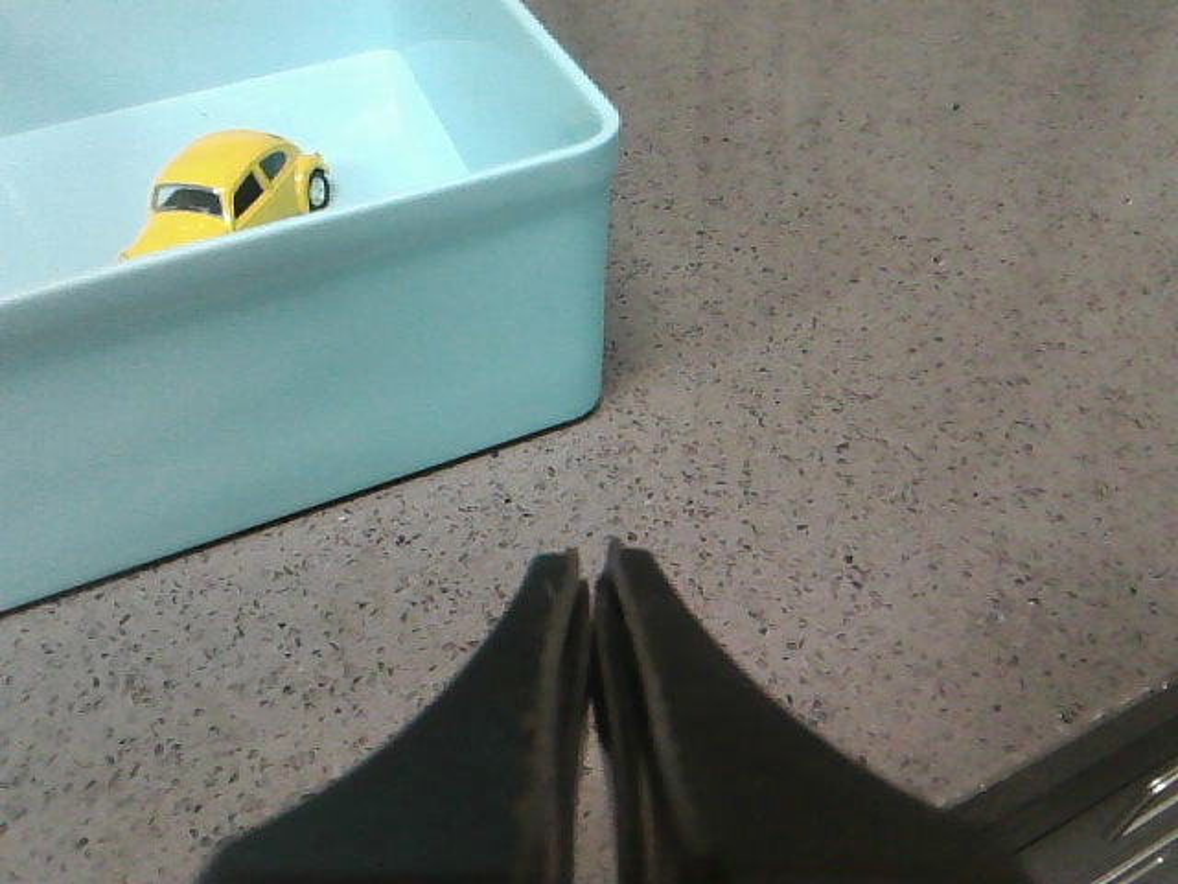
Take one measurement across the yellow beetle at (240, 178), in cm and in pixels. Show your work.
Real size: about 7.0 cm
Edges: (149, 203), (322, 156)
Apparent size = sqrt((322 - 149)^2 + (203 - 156)^2) = 179 px
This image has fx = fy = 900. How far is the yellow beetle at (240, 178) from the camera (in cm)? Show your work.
Depth = focal length * real size / apparent size = 900 * 7.0 / 179 = 35.2 cm
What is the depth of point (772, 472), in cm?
27.7
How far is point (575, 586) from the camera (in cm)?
11.2
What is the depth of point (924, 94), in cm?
42.9
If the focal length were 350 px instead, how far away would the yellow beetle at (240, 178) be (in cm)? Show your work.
Depth = focal length * real size / apparent size = 350 * 7.0 / 179 = 13.7 cm
